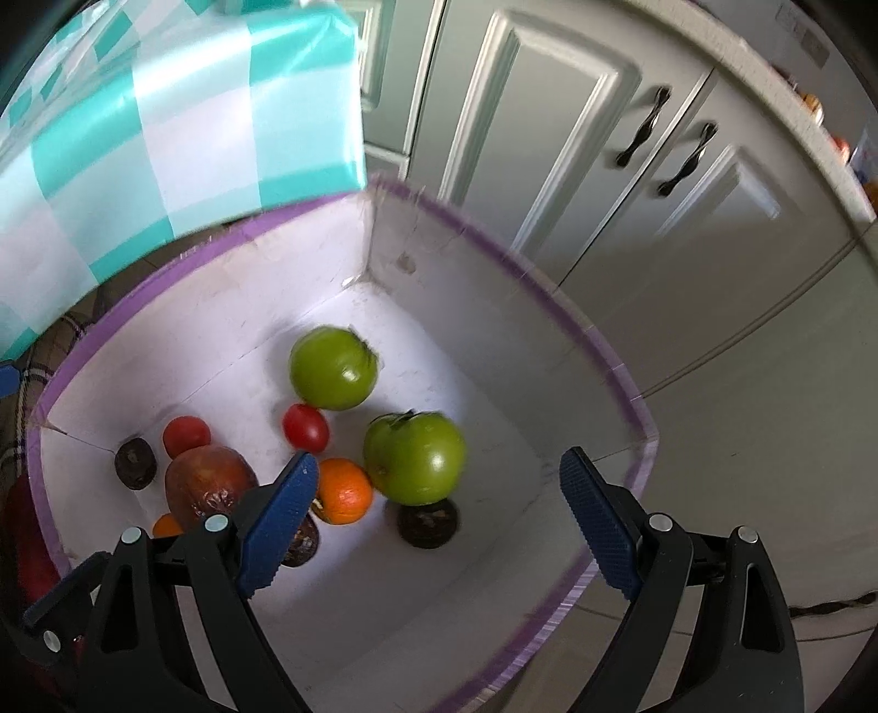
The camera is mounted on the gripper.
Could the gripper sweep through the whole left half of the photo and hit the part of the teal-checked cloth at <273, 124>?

Yes

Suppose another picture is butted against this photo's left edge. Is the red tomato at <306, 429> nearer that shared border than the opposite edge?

Yes

